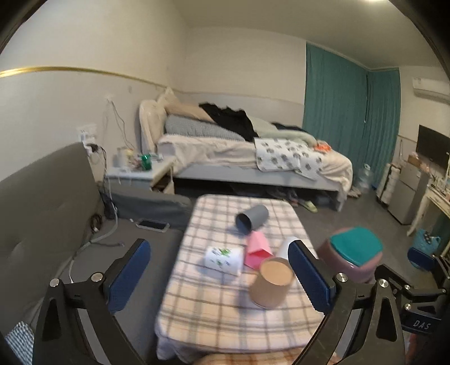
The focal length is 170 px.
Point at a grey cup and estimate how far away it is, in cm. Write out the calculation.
Position in the image: (260, 217)
Edges: (236, 226), (268, 212)
Apparent span = sqrt((268 - 236)^2 + (226 - 212)^2) = 35 px
True span ≈ 11.4 cm
Distance = focal length * true span / apparent span = 170 * 11.4 / 35 = 55.4 cm
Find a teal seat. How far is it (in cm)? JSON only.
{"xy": [357, 245], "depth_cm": 50.9}
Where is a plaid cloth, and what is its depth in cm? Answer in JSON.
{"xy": [208, 312], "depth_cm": 28.7}
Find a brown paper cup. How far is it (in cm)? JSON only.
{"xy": [269, 289], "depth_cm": 27.4}
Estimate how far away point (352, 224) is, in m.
1.411
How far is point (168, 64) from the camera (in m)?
1.731
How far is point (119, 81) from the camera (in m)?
0.937
